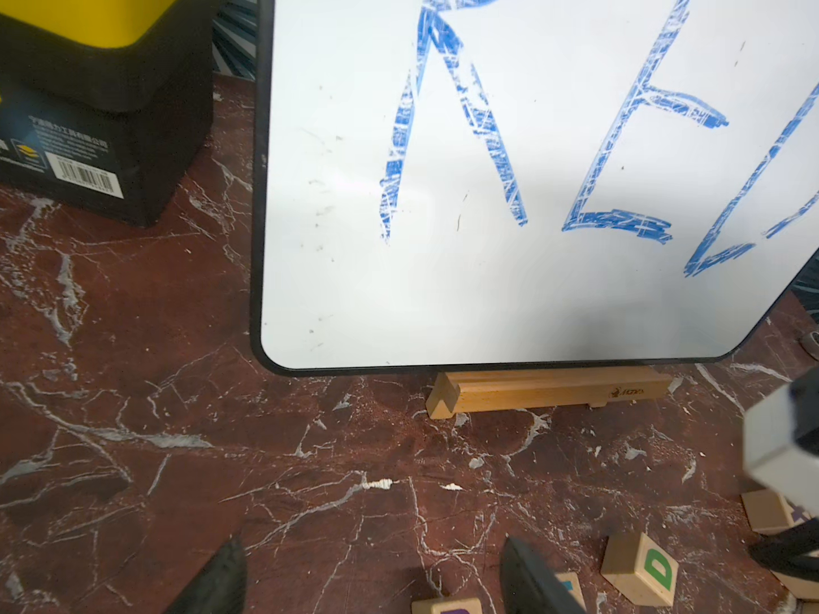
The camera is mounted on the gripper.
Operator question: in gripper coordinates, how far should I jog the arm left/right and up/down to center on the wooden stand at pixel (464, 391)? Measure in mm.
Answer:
Move the gripper 56 millimeters right and 43 millimeters down.
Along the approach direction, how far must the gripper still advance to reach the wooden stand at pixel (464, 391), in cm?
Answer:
12.9 centimeters ahead.
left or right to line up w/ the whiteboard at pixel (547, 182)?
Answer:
Right for the whiteboard at pixel (547, 182).
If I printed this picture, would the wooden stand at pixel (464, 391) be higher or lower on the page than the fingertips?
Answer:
In the picture, the wooden stand at pixel (464, 391) appears higher than the fingertips.
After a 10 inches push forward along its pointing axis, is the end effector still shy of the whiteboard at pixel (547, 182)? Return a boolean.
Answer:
false
